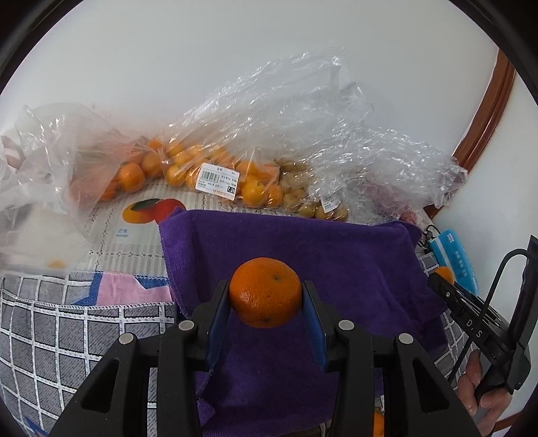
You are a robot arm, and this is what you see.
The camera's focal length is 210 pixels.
is the orange over 0.07 m wide
Yes or no?

No.

What's the camera's distance to the orange?

~0.100 m.

